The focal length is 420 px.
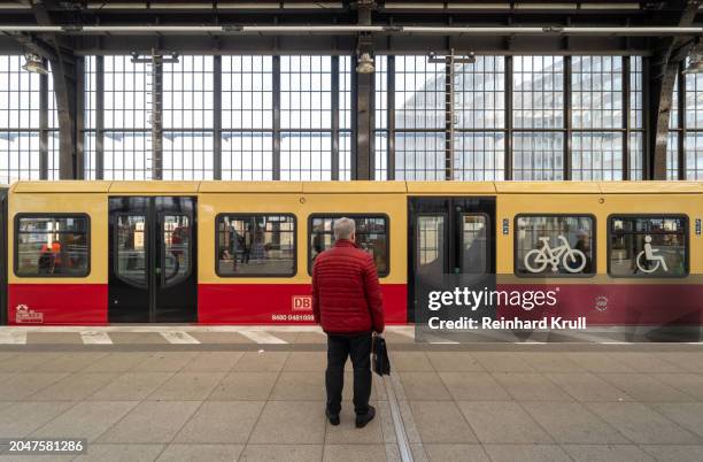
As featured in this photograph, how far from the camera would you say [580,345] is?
7016 millimetres

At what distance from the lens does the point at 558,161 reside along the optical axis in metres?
14.7

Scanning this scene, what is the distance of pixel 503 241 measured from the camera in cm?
761

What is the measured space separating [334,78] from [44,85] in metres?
10.2

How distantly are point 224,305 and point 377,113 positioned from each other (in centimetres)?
944

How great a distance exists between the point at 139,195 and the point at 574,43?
554 inches

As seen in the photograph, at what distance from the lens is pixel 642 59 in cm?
1438

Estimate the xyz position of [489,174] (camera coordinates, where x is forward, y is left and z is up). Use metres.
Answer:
(14.79, -4.89, 2.01)

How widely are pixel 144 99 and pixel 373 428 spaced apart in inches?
582

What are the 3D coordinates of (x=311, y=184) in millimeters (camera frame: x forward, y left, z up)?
(7711, 730, 857)

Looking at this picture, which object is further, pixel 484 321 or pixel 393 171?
pixel 393 171

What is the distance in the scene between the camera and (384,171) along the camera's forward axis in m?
14.6

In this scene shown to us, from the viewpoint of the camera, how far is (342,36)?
14.1 m

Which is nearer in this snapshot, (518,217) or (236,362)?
(236,362)

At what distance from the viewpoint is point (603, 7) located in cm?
1284

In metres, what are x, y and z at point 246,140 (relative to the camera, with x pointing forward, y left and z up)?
(14.69, 3.69, 3.16)

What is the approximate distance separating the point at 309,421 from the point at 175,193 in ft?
17.0

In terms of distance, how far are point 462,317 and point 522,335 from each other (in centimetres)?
111

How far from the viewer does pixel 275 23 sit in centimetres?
1312

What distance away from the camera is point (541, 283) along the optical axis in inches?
298

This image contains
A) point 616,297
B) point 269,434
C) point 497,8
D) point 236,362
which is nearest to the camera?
point 269,434

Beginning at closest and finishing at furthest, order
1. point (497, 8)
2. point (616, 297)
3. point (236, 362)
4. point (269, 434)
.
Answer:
1. point (269, 434)
2. point (236, 362)
3. point (616, 297)
4. point (497, 8)

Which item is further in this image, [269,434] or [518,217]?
[518,217]
